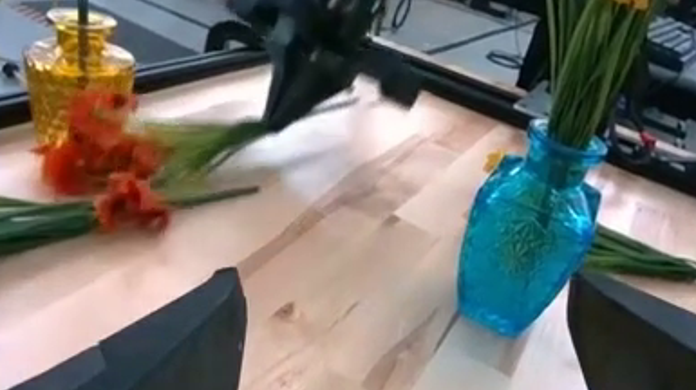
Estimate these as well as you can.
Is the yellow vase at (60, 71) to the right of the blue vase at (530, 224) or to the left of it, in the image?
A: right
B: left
B
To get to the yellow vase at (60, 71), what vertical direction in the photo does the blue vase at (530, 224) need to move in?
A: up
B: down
A
